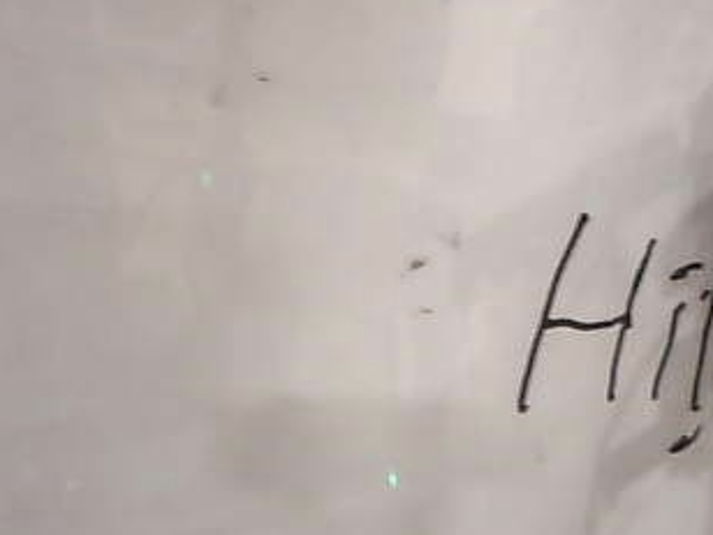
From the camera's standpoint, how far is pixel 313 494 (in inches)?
12.86

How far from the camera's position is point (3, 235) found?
261 millimetres

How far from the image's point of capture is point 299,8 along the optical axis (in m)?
0.271

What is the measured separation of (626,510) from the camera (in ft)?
1.294

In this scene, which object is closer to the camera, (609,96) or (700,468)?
(609,96)

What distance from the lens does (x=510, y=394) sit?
1.142 feet

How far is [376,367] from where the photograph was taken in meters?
0.320

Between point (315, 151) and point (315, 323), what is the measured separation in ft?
0.166

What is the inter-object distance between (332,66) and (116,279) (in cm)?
7.8

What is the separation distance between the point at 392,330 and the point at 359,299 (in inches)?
0.64

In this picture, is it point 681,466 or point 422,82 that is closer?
point 422,82

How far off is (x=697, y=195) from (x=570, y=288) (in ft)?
0.189

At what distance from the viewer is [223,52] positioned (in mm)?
267

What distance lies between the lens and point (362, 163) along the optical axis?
0.294 m

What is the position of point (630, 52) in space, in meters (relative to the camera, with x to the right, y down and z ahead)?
(0.084, -0.067, 0.319)

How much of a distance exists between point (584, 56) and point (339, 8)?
3.20 inches

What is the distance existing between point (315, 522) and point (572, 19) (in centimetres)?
17.3

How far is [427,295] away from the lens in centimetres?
31.9

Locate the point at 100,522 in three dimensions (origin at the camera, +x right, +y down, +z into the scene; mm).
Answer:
(-69, 70, 298)

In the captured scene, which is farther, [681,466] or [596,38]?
[681,466]

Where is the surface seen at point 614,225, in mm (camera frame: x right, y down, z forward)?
(85, -14, 341)
